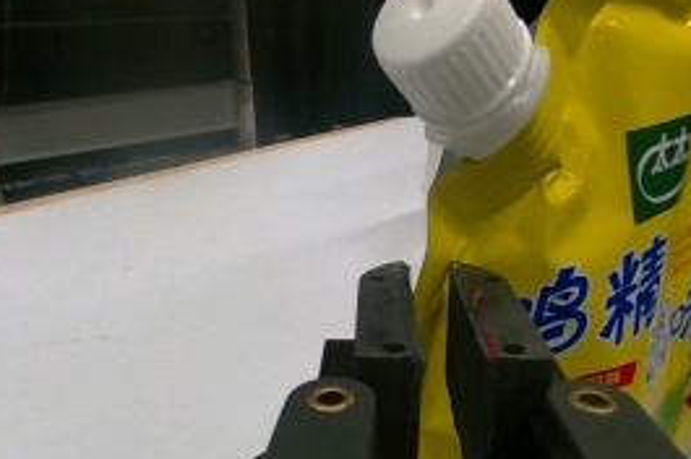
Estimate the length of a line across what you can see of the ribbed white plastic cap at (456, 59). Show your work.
Physical size ≈ 2.1 cm
Opposite edges: (408, 95), (515, 17)
Size in the image = √((515 − 408)² + (95 − 17)²) = 132 px
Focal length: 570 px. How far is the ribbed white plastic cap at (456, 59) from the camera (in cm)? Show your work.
Depth = focal length × physical size ÷ size in the image = 570 × 2.1 ÷ 132 = 9.1 cm
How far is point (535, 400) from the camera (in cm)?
7.5
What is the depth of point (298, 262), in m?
0.377
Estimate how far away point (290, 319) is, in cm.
32.7
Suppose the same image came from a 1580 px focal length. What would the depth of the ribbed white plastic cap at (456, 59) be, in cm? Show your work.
Depth = focal length × physical size ÷ size in the image = 1580 × 2.1 ÷ 132 = 25.1 cm
